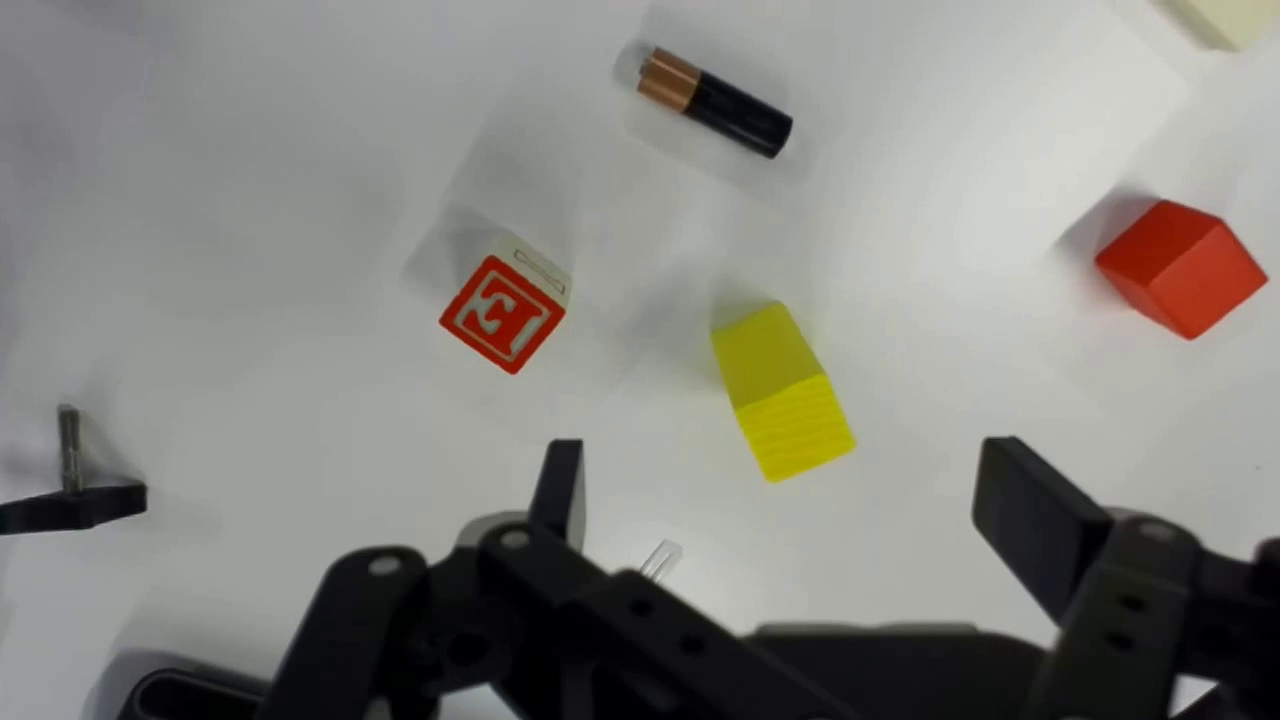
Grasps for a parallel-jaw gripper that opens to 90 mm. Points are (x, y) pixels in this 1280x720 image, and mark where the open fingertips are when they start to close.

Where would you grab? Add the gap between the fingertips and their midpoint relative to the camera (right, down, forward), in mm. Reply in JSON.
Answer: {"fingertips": [[684, 157], [742, 43]], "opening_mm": 36, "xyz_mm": [20, -79, 221]}

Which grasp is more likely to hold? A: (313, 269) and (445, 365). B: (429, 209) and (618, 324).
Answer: B

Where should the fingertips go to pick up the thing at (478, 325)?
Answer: [[446, 241], [575, 334]]

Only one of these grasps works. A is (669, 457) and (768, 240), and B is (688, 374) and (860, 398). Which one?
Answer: B

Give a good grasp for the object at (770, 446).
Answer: [[703, 416], [852, 351]]

